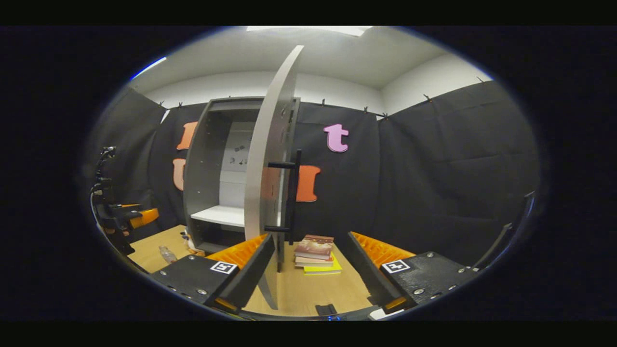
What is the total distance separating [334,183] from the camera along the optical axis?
40.05 inches

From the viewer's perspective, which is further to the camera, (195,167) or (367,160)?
(367,160)

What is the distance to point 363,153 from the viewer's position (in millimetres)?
1054

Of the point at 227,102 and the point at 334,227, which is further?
the point at 334,227

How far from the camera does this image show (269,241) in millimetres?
136

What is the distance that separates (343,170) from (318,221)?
448mm

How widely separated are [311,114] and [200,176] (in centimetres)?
92.1

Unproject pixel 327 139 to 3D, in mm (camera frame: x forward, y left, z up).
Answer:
(1019, -133, 383)

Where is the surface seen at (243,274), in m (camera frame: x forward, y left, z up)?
(0.066, 0.041, -0.064)

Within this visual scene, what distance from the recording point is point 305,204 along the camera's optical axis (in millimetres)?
978

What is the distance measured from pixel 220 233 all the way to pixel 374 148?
1.297 meters

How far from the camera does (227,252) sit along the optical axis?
9.4cm

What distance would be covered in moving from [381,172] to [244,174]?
0.989 metres

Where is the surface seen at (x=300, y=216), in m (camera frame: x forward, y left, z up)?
(0.972, 0.056, -0.238)

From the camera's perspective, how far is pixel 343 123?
1.051 meters

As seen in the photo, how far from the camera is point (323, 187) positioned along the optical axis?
1.006 meters

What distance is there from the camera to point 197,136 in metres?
0.427

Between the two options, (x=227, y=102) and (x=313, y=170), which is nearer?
(x=227, y=102)

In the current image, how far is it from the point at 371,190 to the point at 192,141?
1175 mm

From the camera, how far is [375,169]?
105.6cm

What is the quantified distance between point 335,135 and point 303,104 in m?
0.405
